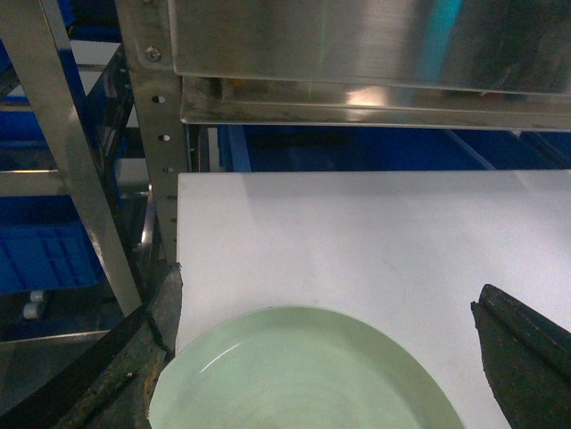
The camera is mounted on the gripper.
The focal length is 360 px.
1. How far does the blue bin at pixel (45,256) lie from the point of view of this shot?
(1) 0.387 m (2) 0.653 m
(2) 0.653 m
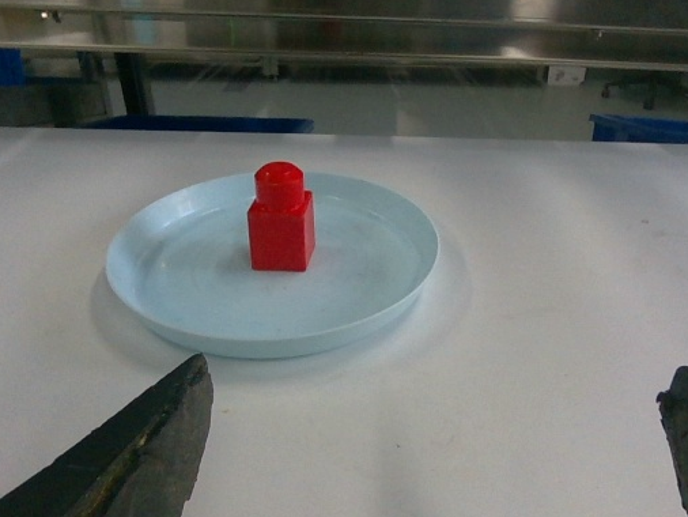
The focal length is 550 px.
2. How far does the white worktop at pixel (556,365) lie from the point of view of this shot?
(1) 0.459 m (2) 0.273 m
(2) 0.273 m
